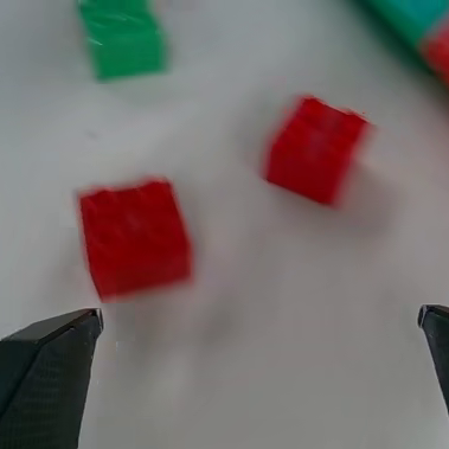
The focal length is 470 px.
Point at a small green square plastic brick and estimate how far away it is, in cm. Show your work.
Pixel: (123, 34)
Edges: (88, 42), (159, 27)
Span in the image = sqrt((159 - 88)**2 + (42 - 27)**2) = 73 px
True span ~ 3.1 cm
Distance = focal length * true span / span in the image = 470 * 3.1 / 73 = 20.0 cm
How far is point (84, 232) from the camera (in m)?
0.146
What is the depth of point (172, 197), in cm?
15.5
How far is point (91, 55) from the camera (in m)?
0.201
